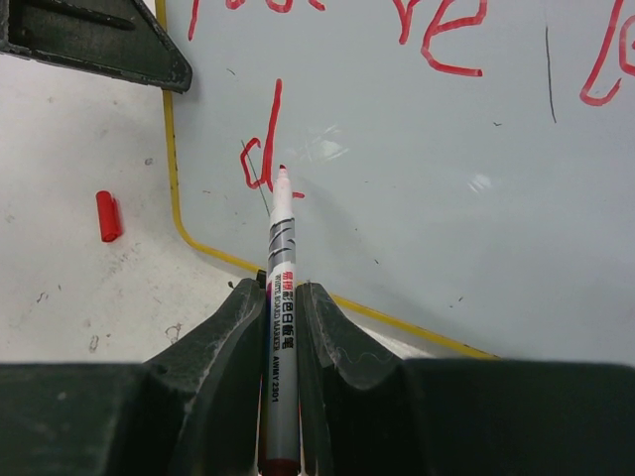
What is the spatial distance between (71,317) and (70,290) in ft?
0.071

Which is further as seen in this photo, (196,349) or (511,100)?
(511,100)

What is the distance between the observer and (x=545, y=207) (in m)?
0.182

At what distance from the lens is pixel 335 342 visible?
88 millimetres

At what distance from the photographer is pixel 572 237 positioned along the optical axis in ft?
0.602

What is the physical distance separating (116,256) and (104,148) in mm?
102

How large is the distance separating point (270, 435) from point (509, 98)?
148 mm

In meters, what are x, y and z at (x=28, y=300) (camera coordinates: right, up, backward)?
(-0.218, -0.047, -0.308)

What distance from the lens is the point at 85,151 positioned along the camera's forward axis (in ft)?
1.155

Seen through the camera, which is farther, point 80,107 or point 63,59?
point 80,107

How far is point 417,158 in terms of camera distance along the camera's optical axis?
19.4 centimetres

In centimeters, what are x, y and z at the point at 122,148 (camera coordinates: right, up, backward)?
(-16.3, 7.5, -34.7)

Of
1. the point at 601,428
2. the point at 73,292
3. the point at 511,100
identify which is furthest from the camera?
the point at 73,292

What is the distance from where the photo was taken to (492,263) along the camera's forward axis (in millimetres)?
202

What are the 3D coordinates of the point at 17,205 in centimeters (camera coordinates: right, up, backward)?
(-25.2, 2.7, -34.2)

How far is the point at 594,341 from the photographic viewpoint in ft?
0.656

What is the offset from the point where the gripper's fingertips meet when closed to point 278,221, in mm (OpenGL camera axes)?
(-2, 24, -16)

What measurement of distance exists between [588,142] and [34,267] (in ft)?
1.180

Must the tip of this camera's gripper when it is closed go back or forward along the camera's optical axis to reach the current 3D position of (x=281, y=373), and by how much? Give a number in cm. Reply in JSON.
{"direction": "back", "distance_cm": 3.6}

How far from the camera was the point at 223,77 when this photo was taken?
0.694 feet

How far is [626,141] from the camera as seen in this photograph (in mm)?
161

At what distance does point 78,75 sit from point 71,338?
0.248 metres

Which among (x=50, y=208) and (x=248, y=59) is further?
(x=50, y=208)

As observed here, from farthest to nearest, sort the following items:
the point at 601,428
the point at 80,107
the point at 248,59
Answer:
the point at 80,107 → the point at 248,59 → the point at 601,428

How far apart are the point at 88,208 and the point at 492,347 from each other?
11.85 inches

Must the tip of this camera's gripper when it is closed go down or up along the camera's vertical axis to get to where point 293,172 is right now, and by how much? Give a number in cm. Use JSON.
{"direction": "up", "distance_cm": 5.2}

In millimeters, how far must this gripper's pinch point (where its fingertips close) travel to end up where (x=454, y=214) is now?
95
